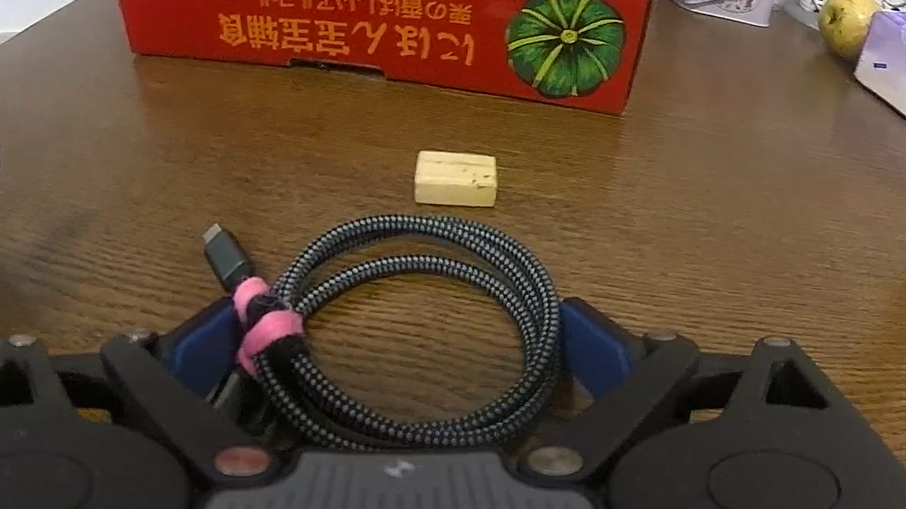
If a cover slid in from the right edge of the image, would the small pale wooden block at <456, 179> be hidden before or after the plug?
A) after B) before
B) before
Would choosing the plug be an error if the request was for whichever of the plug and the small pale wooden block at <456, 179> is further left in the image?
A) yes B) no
B) no
